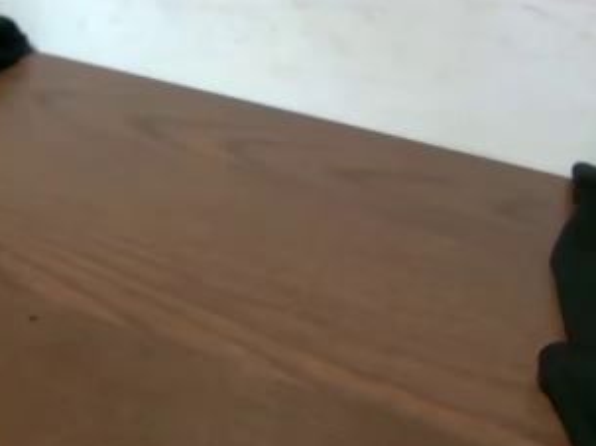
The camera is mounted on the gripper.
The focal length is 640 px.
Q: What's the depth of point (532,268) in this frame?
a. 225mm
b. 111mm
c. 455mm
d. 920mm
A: c
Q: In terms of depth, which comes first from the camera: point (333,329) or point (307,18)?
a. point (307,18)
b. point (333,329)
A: b
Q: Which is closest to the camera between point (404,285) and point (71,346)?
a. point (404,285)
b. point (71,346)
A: b
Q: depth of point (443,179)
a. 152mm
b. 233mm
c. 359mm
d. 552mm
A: d
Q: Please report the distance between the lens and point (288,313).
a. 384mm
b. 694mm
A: a
